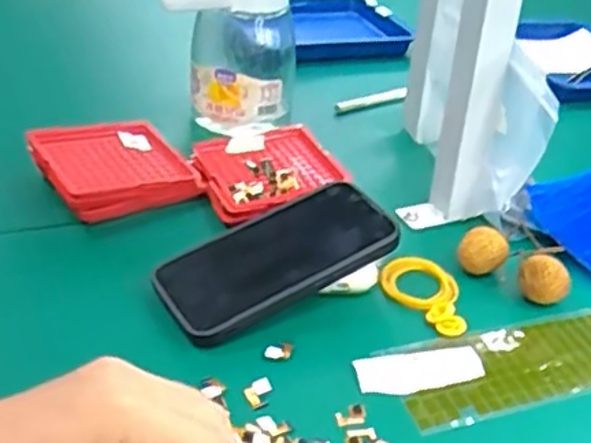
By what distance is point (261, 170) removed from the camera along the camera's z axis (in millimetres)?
642

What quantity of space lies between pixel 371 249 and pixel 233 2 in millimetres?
276

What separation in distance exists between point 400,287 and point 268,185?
136 mm

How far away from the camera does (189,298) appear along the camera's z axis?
0.520m

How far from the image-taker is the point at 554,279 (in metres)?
0.545

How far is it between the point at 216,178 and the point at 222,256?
107mm

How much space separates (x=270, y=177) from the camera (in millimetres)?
636

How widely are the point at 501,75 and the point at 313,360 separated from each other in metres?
0.257

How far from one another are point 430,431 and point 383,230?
147 millimetres

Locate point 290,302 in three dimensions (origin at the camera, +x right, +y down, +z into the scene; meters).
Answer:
(-0.003, 0.053, 0.521)

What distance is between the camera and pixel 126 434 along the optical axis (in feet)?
0.930

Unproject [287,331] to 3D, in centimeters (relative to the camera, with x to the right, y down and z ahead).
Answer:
(-0.5, 7.1, 51.8)

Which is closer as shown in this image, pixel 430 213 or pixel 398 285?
pixel 398 285

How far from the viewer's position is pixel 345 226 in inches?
21.51

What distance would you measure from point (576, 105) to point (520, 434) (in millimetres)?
504

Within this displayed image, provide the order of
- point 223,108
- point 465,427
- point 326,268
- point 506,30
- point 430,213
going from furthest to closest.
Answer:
point 223,108, point 430,213, point 506,30, point 326,268, point 465,427

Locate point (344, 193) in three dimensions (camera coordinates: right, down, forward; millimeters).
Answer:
(35, -20, 576)

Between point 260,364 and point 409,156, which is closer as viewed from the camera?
point 260,364

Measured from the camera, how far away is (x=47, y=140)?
25.06 inches

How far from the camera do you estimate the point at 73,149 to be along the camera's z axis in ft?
2.110

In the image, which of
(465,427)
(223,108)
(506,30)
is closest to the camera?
(465,427)

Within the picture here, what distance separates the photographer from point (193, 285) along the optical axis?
531 millimetres
